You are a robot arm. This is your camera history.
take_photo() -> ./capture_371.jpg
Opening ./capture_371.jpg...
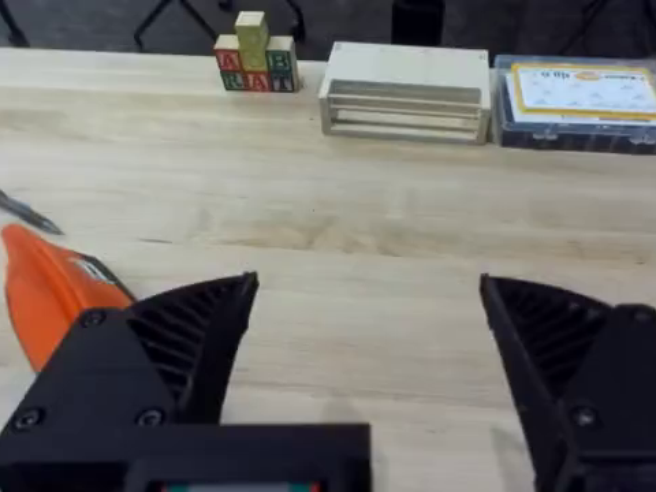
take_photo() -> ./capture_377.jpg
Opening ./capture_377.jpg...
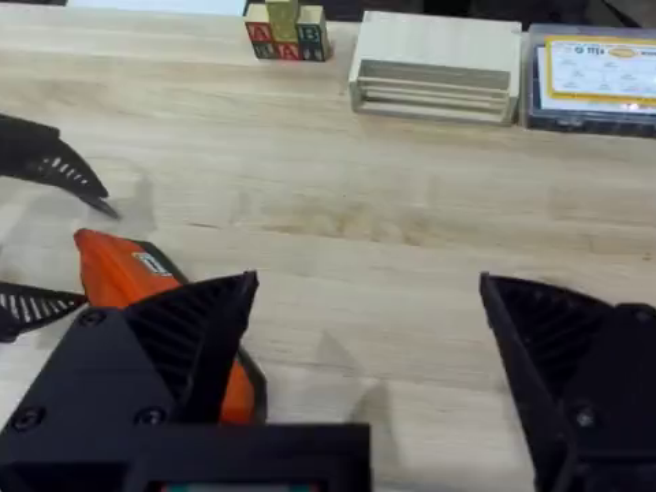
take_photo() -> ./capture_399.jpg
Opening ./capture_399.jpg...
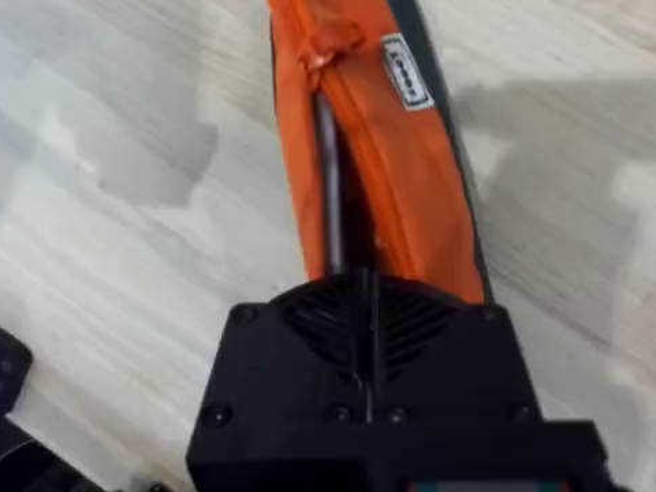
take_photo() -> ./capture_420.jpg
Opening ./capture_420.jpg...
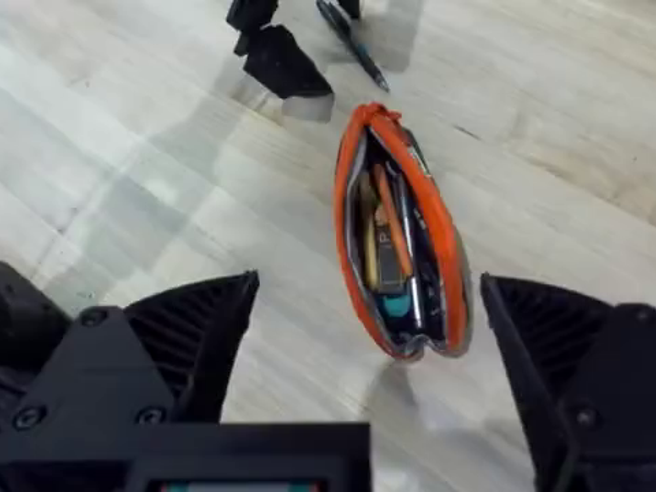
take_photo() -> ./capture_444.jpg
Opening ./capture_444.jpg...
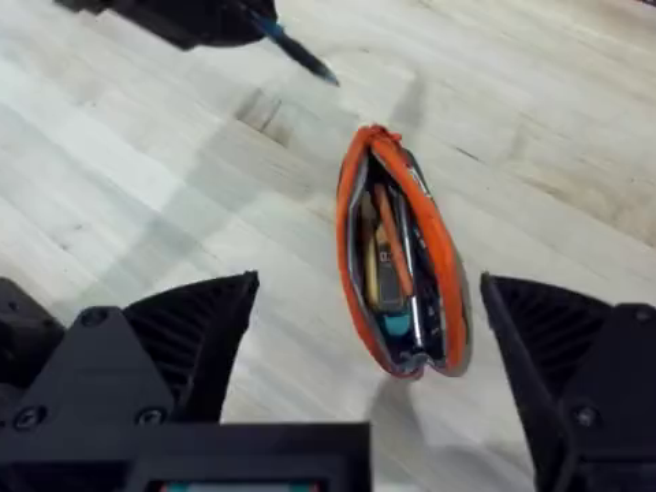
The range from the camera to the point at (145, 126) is 24in.
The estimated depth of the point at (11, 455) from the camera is 4in.
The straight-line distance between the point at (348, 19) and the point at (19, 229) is 18in.
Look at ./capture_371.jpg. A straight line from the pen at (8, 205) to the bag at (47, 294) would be 8in long.
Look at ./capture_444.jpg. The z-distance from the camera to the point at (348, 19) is 23in.
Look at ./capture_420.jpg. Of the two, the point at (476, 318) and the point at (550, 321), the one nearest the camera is the point at (550, 321).
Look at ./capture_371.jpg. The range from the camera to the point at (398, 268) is 18in.
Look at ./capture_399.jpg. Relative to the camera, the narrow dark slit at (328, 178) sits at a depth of 8in.
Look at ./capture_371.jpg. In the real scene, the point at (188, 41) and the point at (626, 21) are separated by 79in, point to point.
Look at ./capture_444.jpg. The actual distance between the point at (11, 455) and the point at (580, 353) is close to 5in.
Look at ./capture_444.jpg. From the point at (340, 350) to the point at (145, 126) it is 14in.
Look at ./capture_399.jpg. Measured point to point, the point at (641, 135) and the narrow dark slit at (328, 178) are 6in apart.
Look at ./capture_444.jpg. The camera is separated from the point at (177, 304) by 6in.
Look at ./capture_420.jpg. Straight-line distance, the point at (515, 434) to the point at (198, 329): 14in.
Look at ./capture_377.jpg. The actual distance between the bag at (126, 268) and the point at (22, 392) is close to 7in.
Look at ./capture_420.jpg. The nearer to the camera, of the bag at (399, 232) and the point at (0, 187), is the bag at (399, 232).
